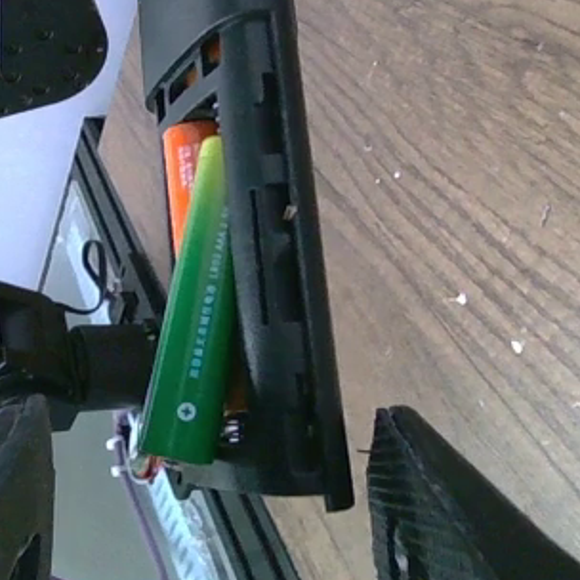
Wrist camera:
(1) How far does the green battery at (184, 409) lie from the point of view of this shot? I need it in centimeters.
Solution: Depth: 9.2 centimeters.
